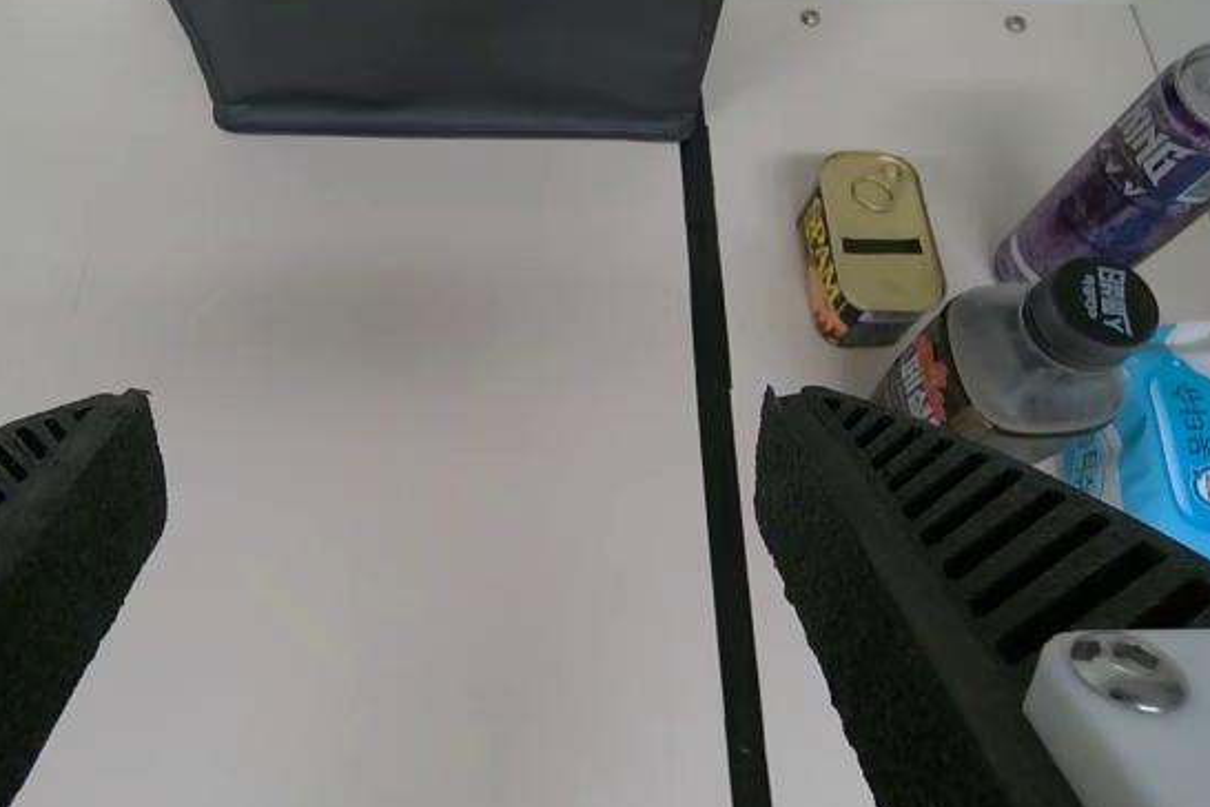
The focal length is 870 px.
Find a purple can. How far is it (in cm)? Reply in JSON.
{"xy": [1129, 171], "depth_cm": 40.8}
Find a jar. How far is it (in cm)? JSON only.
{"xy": [1022, 360], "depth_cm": 34.3}
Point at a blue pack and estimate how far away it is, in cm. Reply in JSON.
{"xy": [1175, 448], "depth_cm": 37.4}
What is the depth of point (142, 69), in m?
0.563
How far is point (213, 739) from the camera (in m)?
0.398
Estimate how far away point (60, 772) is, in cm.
39.2
